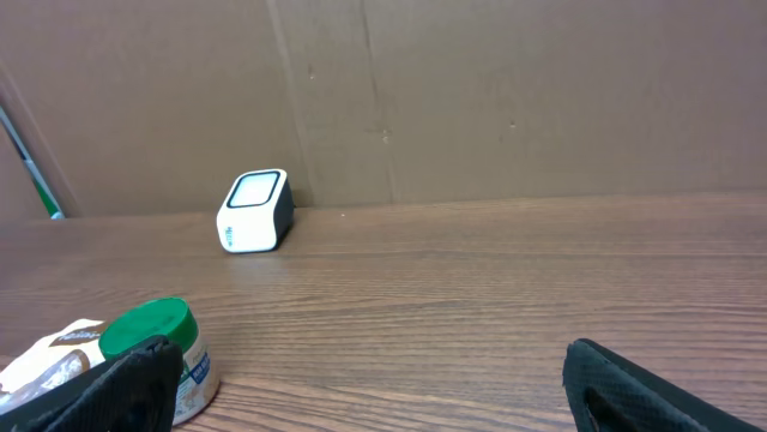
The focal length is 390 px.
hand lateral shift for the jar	left 18 cm
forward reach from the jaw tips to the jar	18 cm
